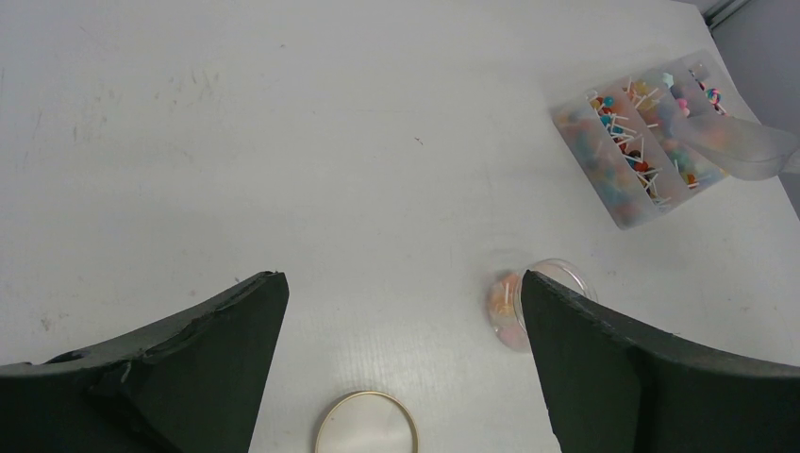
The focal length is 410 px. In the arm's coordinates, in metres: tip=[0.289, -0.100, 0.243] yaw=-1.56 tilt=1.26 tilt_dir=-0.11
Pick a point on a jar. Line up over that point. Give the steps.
Jar: pixel (504, 302)
Going straight down, the gripper lands at: (312, 339)
Offset right in the picture ≈ 0.185 m
Offset up in the picture ≈ 0.042 m
Picture right, in the arm's axes = (cos(yaw), sin(yaw)) = (cos(-1.56), sin(-1.56)) = (0.011, -1.000)
Picture up, in the arm's axes = (-sin(yaw), cos(yaw)) = (1.000, 0.011)
Move = offset right · picture right + offset up · picture up = 0.185 · (0.011, -1.000) + 0.042 · (1.000, 0.011) = (0.044, -0.185) m
Target = tip + move = (0.289, -0.100) + (0.044, -0.185) = (0.333, -0.285) m
Distance to move = √(0.044² + (-0.185)²) = 0.190 m
Lined up already (within 0.02 m)? 0.190 ≥ 0.02, so no
